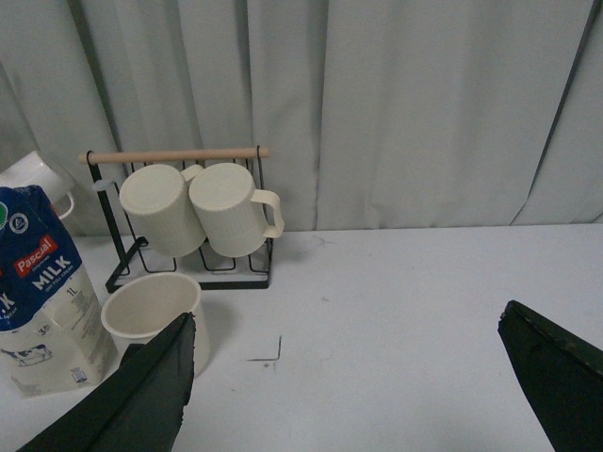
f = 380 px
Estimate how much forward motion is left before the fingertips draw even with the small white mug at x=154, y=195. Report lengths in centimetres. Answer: The small white mug at x=154, y=195 is 30.5 centimetres ahead.
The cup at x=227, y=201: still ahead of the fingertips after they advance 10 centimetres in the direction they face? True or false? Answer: true
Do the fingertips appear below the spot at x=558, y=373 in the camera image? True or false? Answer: False.
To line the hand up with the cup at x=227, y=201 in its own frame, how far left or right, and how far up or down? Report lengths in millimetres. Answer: The in-plane displacement from the gripper axis to the cup at x=227, y=201 amounts to 90 millimetres left and 109 millimetres down.
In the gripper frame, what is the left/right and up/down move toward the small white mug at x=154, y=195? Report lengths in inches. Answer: To line the gripper up with the small white mug at x=154, y=195 in its own frame, it should move 6.9 inches left and 4.2 inches down.
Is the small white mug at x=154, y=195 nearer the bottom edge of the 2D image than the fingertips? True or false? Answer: False.
